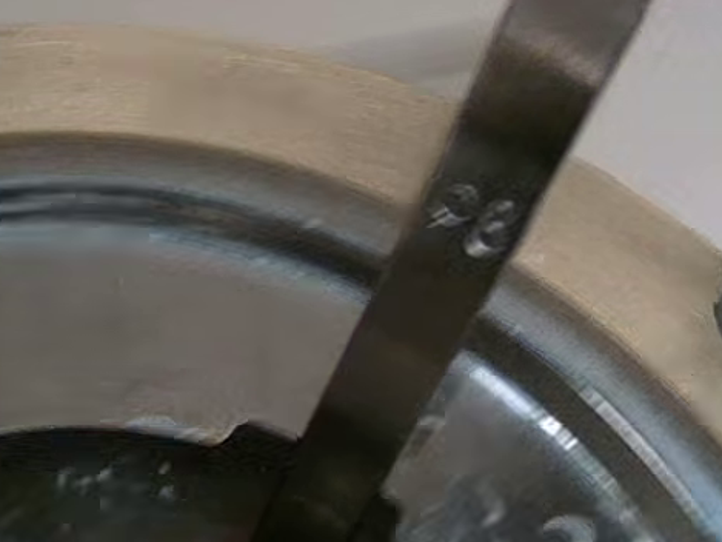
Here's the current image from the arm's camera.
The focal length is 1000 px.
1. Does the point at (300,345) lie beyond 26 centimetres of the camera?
No.
